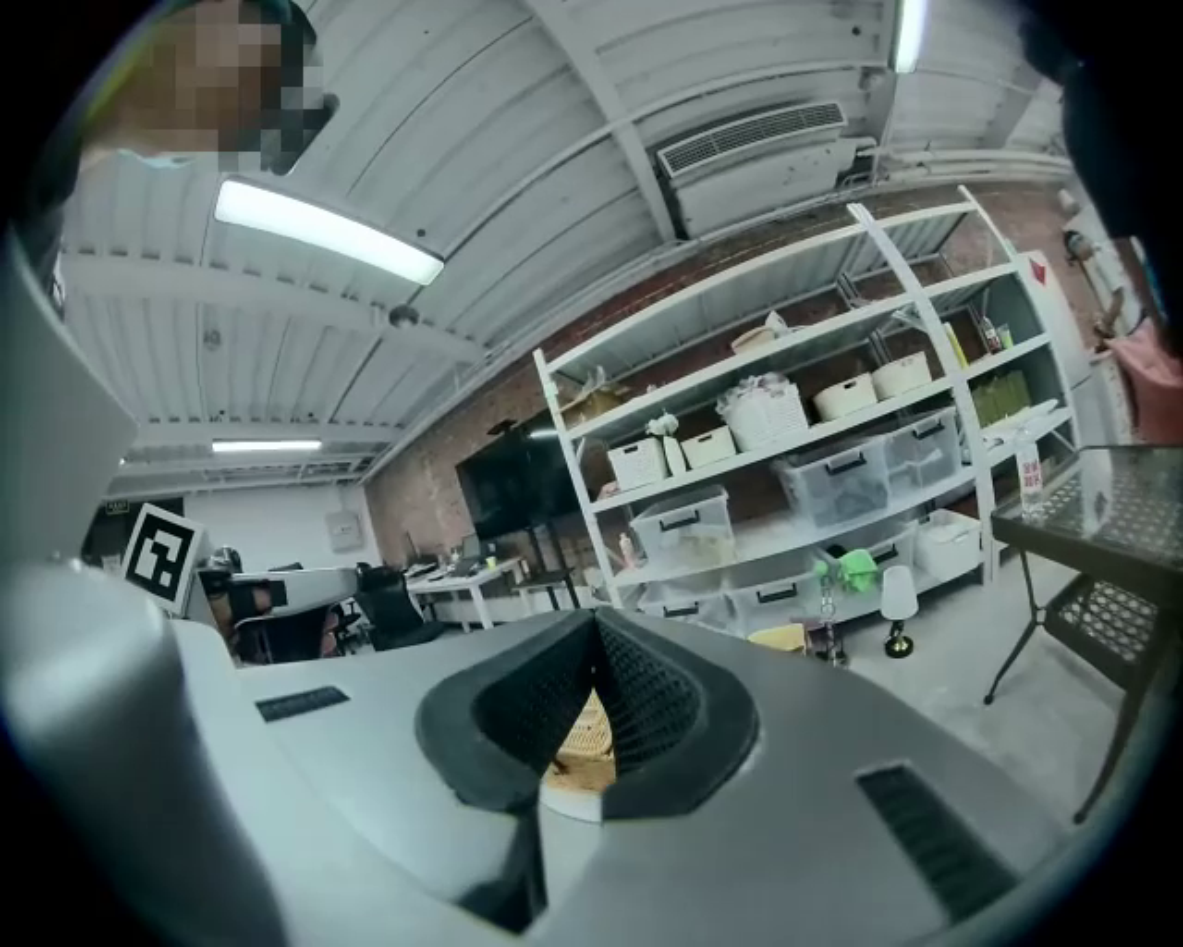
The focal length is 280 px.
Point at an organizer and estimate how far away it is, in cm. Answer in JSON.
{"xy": [684, 531], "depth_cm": 112.7}
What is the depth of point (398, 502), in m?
3.57
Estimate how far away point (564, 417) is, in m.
1.55
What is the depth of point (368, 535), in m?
4.06
